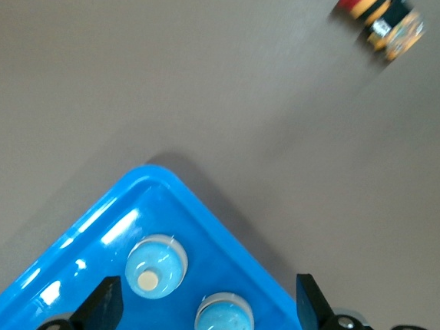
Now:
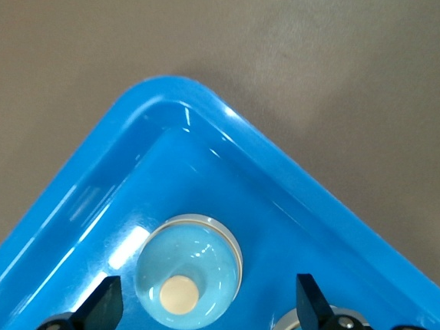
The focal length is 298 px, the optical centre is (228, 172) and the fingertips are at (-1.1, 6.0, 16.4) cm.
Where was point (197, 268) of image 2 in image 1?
[158, 267]
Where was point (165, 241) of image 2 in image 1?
[144, 251]
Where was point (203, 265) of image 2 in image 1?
[162, 266]
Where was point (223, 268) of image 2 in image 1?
[173, 268]
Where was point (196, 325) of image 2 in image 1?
[156, 297]
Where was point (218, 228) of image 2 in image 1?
[175, 245]
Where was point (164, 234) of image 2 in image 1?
[143, 247]
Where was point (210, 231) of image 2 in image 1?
[169, 248]
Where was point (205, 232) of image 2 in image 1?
[166, 248]
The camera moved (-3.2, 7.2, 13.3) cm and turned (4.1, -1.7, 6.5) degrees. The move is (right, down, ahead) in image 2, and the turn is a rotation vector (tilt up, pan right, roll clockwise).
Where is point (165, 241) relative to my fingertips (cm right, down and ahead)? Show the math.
In image 1: (144, 251)
Lens distortion: small
With the camera's turn undone = (144, 251) rotated by (-4.1, 1.7, -6.5) degrees = (162, 282)
Shift in y = 282 - 241 = 41 px
Pixels from centre = 282 - 172 = 110 px
Depth = (focal length × move down - pixels from centre × move ahead) / shift = (298 × 7.2 - 110 × 13.3) / 41 = (2145.6 - 1463) / 41 = 682.6 / 41 = 16.6 cm
Right of the camera = (x - centre x) × depth / focal length = (165 - 228) × 16.6 / 298 = -3.5 cm
Down from the camera = (y - centre y) × depth / focal length = (241 - 172) × 16.6 / 298 = 3.8 cm
From the fingertips = (right, down, depth) - fingertips = (-3.5, 3.8, 16.6) - (-1.1, 6.0, 16.4) = (-2.4, -2.2, 0.2) cm
Would closing now pinch that exact spot? no
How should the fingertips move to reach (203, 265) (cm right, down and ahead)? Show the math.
In image 1: (162, 266)
Lens distortion: small
With the camera's turn undone = (162, 266) rotated by (-4.1, 1.7, -6.5) degrees = (182, 296)
Shift in y = 296 - 265 = 31 px
Pixels from centre = 296 - 172 = 124 px
Depth = (focal length × move down - pixels from centre × move ahead) / shift = (298 × 7.2 - 124 × 13.3) / 31 = (2145.6 - 1649.2) / 31 = 496.4 / 31 = 16.0 cm
Right of the camera = (x - centre x) × depth / focal length = (203 - 228) × 16.0 / 298 = -1.3 cm
Down from the camera = (y - centre y) × depth / focal length = (265 - 172) × 16.0 / 298 = 5.0 cm
From the fingertips = (right, down, depth) - fingertips = (-1.3, 5.0, 16.0) - (-1.1, 6.0, 16.4) = (-0.2, -1.0, -0.4) cm
Would closing now pinch that exact spot? yes
